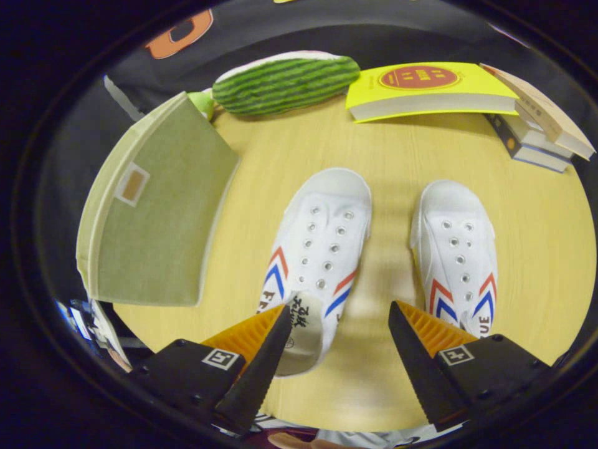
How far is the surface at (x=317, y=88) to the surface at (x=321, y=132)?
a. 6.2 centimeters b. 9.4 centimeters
b
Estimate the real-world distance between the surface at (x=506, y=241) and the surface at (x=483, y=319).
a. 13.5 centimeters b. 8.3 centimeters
a
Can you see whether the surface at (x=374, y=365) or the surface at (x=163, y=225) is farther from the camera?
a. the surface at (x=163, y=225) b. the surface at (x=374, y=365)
a
